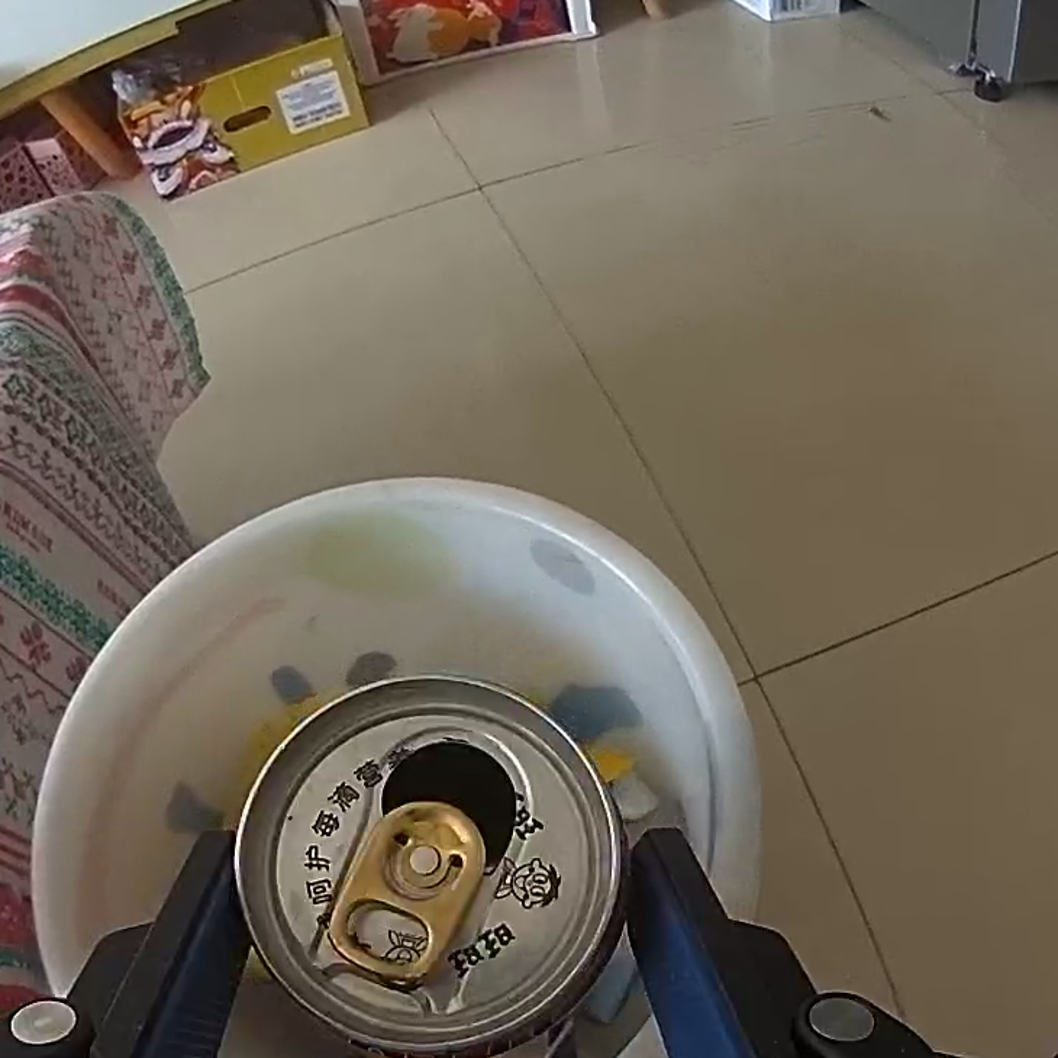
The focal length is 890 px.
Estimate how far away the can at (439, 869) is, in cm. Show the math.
Actual size ≈ 4.9 cm
Edges: (236, 869), (622, 869)
Size in pixels = 622 - 236 = 386 px
Depth = focal length * actual size / size in pixels = 890 * 4.9 / 386 = 11.3 cm
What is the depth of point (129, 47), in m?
0.842
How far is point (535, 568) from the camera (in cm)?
24.6
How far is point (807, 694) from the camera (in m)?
0.513
